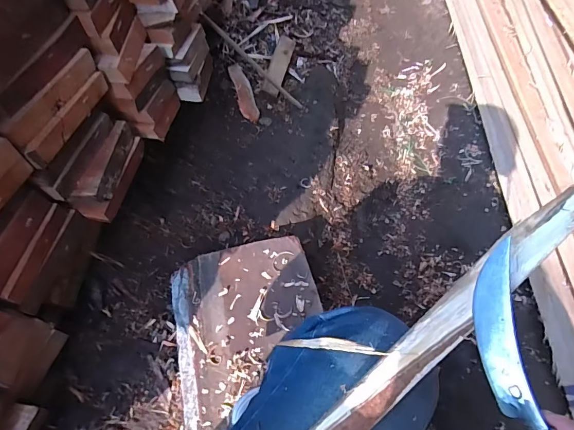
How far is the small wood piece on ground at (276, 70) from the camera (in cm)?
122.3
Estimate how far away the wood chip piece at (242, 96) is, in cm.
122.0
